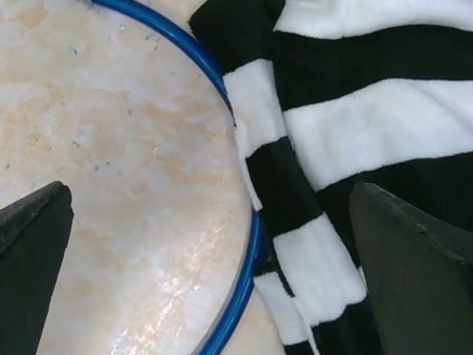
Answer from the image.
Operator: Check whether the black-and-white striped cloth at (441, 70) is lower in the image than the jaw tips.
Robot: No.
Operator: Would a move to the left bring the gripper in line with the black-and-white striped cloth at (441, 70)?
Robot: no
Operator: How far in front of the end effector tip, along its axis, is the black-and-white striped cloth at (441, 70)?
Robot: 6.0 inches.
